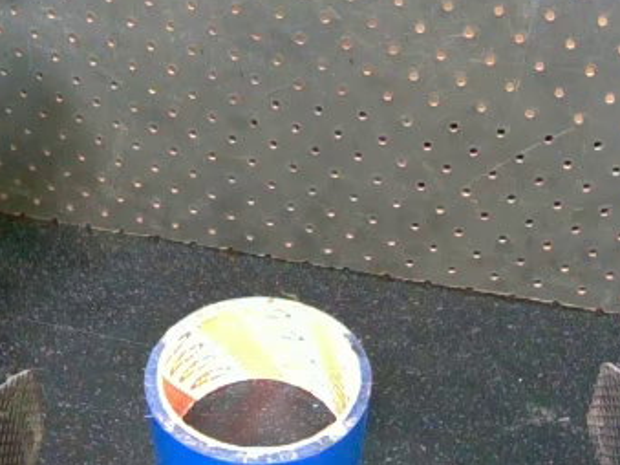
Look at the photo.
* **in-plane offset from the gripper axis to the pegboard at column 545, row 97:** 12 centimeters right, then 3 centimeters down
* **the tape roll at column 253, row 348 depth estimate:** 29 centimeters
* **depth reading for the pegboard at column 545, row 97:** 32 centimeters
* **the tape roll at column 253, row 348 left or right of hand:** left
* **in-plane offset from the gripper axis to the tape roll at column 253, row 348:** 3 centimeters left, then 13 centimeters down
